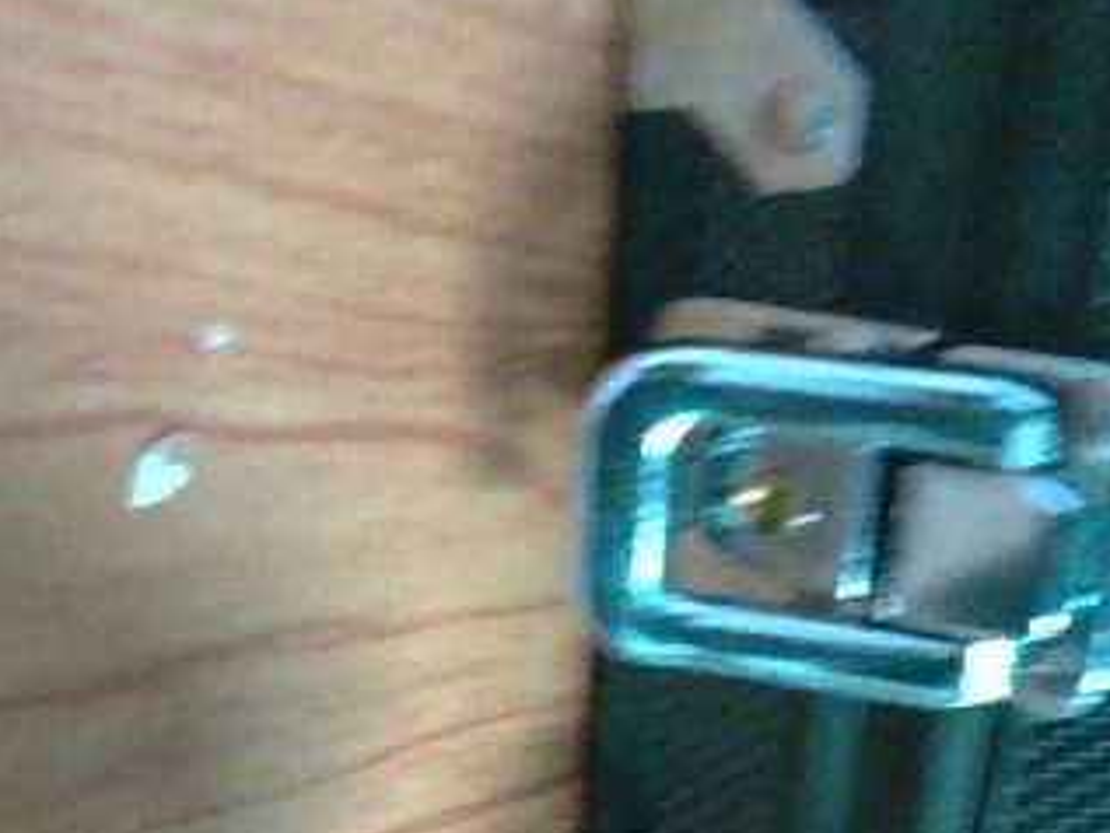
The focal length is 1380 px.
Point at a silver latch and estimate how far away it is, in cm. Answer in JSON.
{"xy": [859, 509], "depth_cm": 10.2}
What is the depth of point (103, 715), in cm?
8.5
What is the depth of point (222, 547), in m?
0.090
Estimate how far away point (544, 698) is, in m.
0.129
